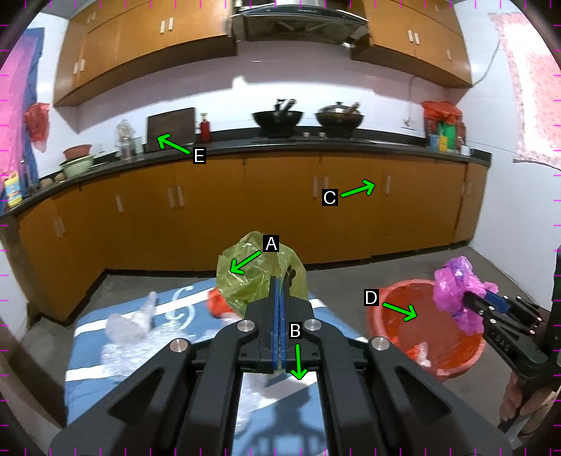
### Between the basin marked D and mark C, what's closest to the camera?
the basin marked D

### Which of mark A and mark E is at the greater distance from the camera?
mark E

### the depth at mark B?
roughly 27 cm

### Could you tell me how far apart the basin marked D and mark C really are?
roughly 82 cm

